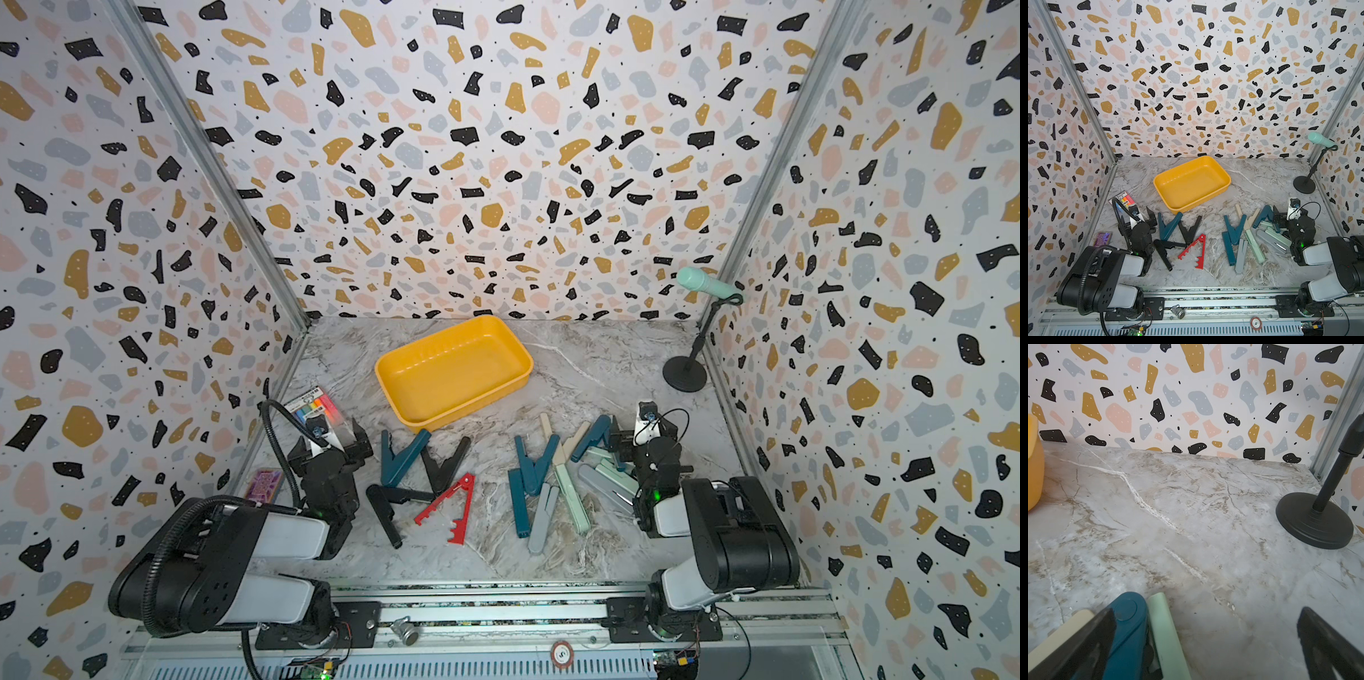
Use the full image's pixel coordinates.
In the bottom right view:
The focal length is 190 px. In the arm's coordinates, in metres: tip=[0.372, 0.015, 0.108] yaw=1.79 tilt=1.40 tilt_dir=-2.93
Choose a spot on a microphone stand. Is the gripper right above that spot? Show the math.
Microphone stand: at (1314, 522)
Spot straight below the gripper: (1199, 679)
Offset right in the picture: about 0.162 m
Offset up in the picture: about 0.172 m
Picture right, in the arm's axes = (cos(yaw), sin(yaw)) = (cos(1.79), sin(1.79)) = (-0.217, 0.976)
Picture up, in the arm's axes = (-sin(yaw), cos(yaw)) = (-0.976, -0.217)
Move = offset right * picture right + offset up * picture up = 0.162 * (-0.217, 0.976) + 0.172 * (-0.976, -0.217) = (-0.203, 0.121) m
New position = tip + move = (0.372, 0.015) + (-0.203, 0.121) = (0.169, 0.136) m
Distance to move = sqrt((-0.203)^2 + 0.121^2) = 0.236 m
Lined up (within 0.02 m)? 0.236 >= 0.02, so no
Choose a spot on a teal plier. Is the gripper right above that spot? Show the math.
Teal plier: at (1125, 623)
Spot straight below the gripper: (1199, 679)
Offset right in the picture: about -0.057 m
Offset up in the picture: about 0.018 m
Picture right, in the arm's axes = (cos(yaw), sin(yaw)) = (cos(1.79), sin(1.79)) = (-0.217, 0.976)
Picture up, in the arm's axes = (-sin(yaw), cos(yaw)) = (-0.976, -0.217)
Move = offset right * picture right + offset up * picture up = -0.057 * (-0.217, 0.976) + 0.018 * (-0.976, -0.217) = (-0.005, -0.060) m
New position = tip + move = (0.372, 0.015) + (-0.005, -0.060) = (0.367, -0.045) m
Distance to move = sqrt((-0.005)^2 + (-0.060)^2) = 0.060 m
Lined up (within 0.02 m)? 0.060 >= 0.02, so no
